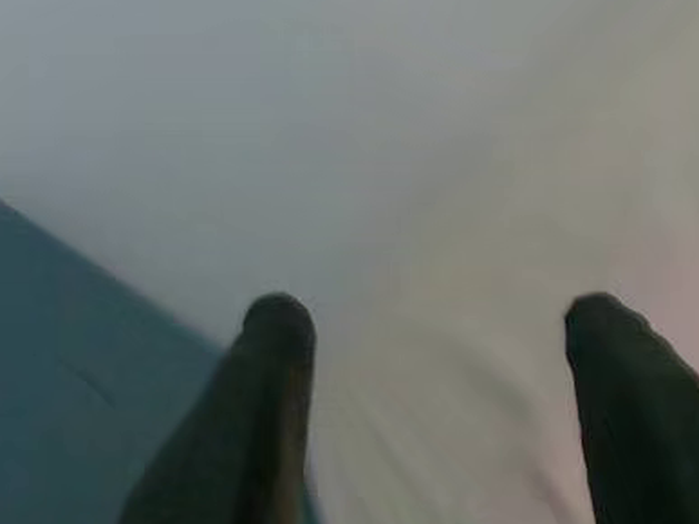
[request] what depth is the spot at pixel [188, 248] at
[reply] around 88.5 cm
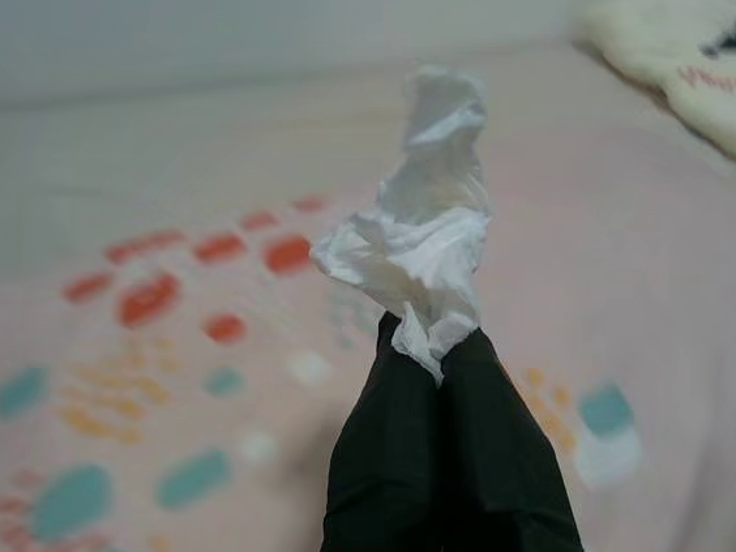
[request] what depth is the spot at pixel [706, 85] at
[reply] around 67.1 cm
